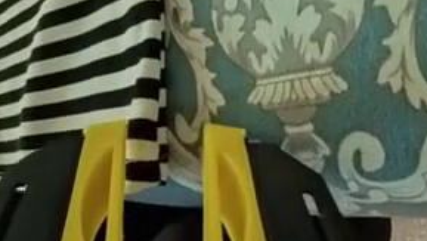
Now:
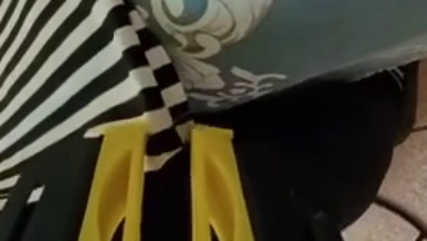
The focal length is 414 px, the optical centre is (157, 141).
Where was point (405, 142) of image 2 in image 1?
hidden
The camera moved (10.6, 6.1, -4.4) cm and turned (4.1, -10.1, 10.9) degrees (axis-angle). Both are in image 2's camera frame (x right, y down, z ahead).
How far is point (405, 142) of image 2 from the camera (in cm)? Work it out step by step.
Same point in image 1: hidden, so can't triangulate
Depth by eye ≈ 63.2 cm
